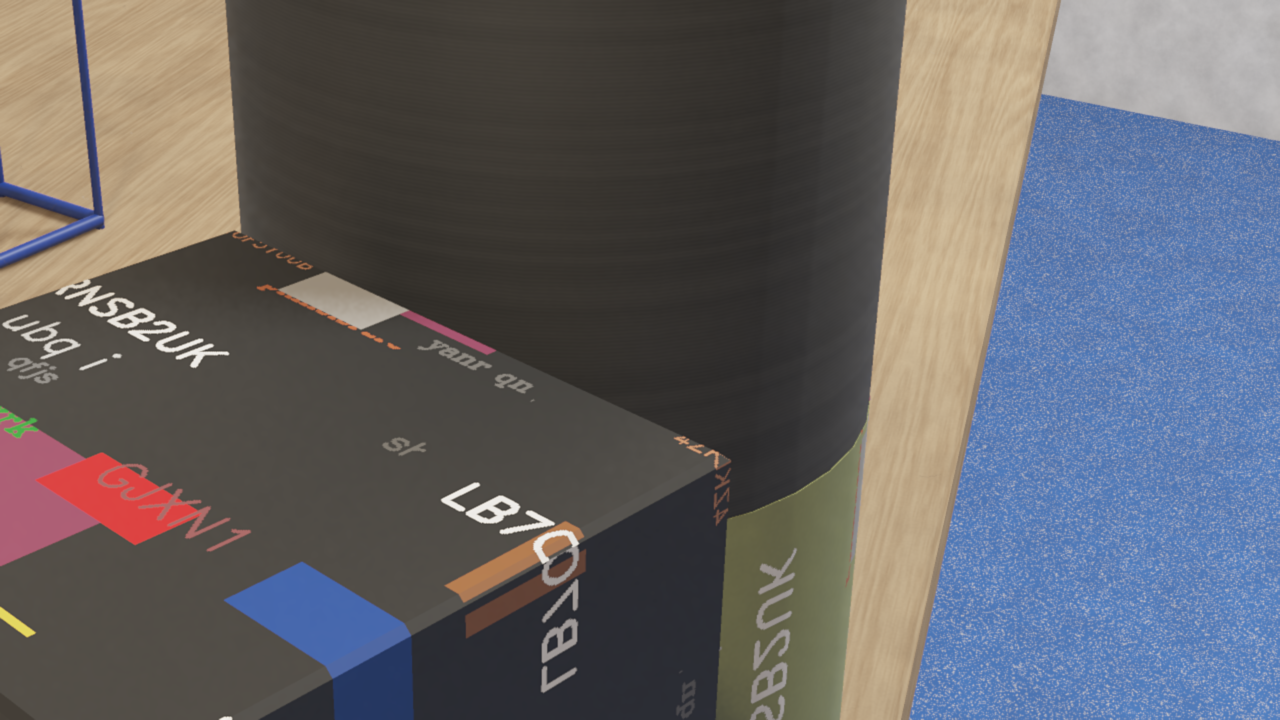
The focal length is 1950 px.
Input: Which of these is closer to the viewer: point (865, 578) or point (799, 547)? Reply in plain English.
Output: That would be point (799, 547).
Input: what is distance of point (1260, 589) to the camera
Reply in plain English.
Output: That's 201.5 cm.
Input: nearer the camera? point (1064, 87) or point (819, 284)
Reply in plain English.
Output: That would be point (819, 284).
